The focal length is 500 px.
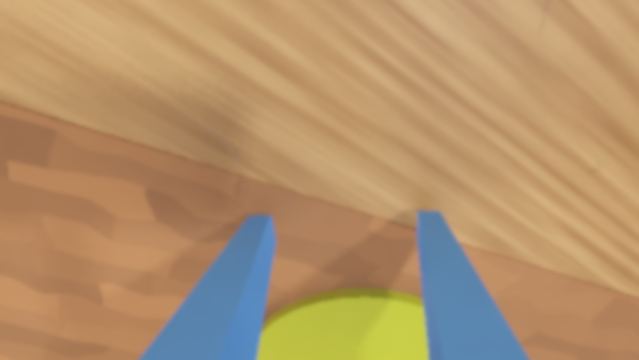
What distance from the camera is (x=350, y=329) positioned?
170 mm

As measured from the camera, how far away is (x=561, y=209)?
0.463 feet

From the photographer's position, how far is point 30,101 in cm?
13.4

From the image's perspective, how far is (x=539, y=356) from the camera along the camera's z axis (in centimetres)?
18.0

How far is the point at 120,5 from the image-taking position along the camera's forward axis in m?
0.118
